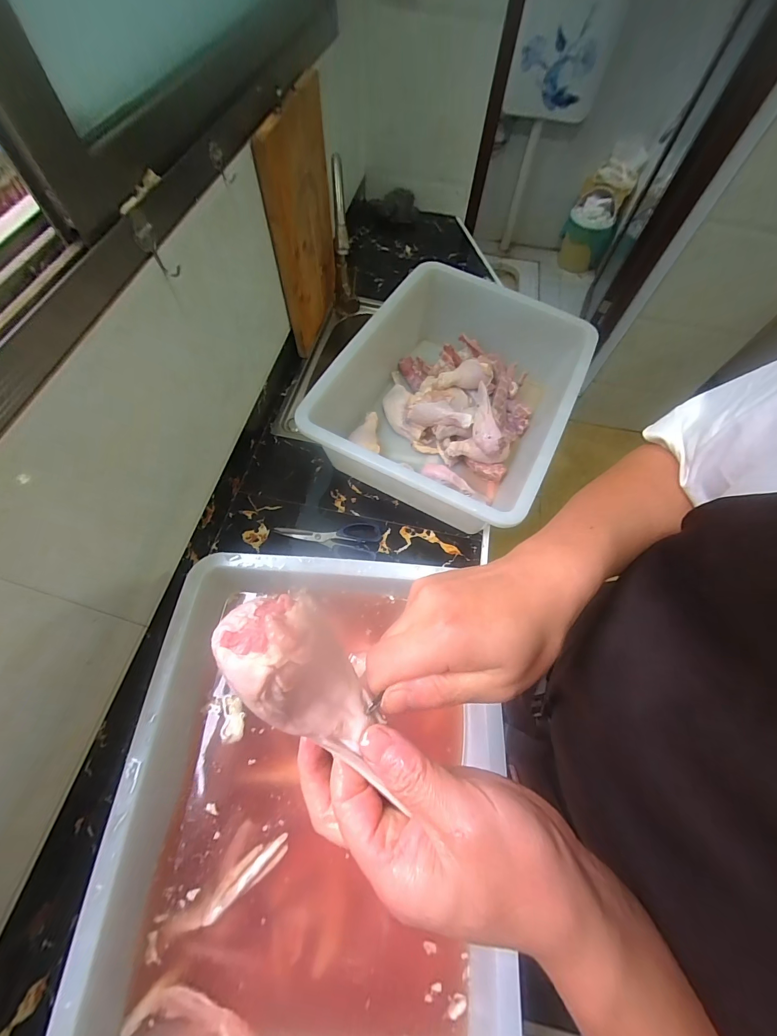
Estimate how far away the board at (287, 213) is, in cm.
76.2
